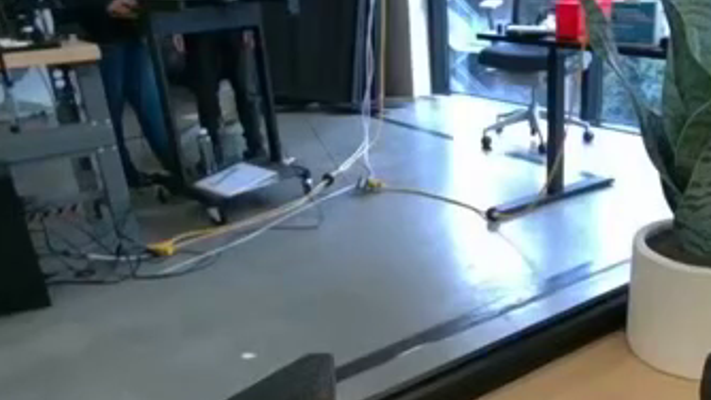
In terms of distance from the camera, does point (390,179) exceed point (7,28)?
yes
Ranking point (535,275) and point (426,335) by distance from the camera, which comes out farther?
point (535,275)
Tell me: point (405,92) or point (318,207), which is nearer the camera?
point (318,207)
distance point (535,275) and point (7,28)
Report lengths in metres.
2.20
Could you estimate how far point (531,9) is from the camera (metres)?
3.55
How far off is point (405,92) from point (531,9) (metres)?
1.61
